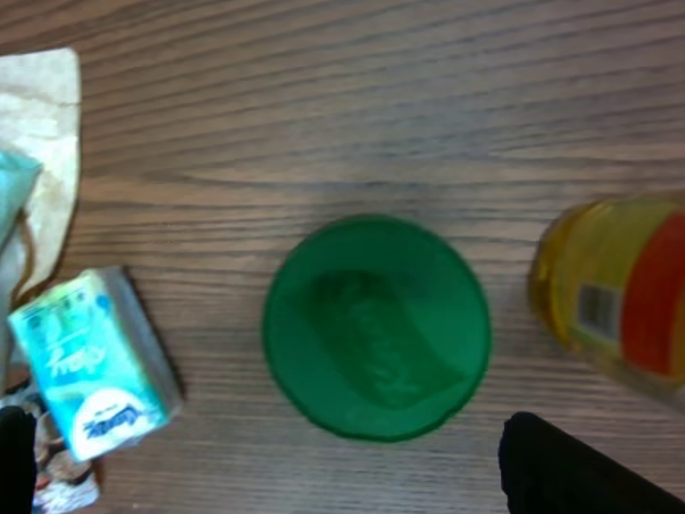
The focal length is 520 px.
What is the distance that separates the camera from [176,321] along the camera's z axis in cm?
23.6

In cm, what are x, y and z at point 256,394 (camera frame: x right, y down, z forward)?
(-4.1, 6.4, 23.7)

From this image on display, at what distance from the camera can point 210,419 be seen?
239 mm

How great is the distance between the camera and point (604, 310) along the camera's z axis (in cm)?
16.4

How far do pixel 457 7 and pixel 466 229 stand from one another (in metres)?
0.095

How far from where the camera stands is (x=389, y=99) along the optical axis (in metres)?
0.227

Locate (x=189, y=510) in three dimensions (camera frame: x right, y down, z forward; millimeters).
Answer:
(-74, 122, 242)

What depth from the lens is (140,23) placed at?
0.748 ft

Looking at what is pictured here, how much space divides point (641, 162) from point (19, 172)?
0.268 metres

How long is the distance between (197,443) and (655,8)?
272 mm

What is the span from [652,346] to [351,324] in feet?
0.249

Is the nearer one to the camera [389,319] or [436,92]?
[389,319]

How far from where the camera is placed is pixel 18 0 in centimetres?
23.0

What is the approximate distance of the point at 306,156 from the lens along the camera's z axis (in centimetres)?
22.9

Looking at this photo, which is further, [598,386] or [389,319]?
[598,386]

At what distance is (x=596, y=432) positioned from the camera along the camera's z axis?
0.232 m

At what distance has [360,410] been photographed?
5.82 inches

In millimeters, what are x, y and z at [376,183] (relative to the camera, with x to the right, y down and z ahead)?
(14, -32, 229)

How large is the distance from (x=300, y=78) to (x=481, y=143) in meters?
0.083

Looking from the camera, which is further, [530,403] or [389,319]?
[530,403]

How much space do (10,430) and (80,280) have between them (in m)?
0.143
